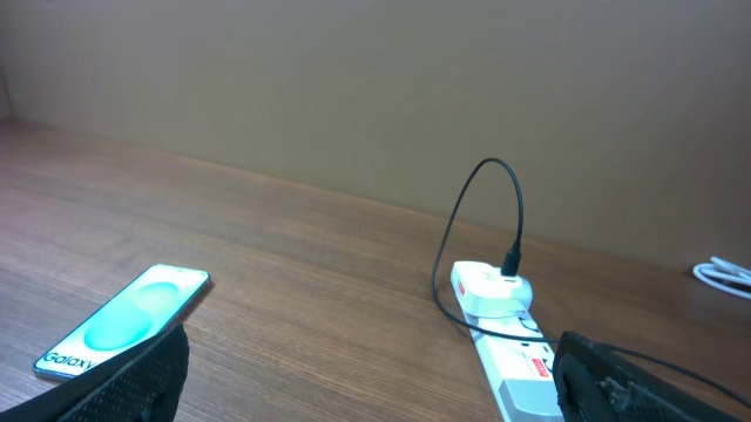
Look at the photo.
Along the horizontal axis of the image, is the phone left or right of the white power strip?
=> left
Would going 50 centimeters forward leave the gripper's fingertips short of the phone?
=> nope
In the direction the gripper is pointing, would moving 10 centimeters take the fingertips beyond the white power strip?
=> nope
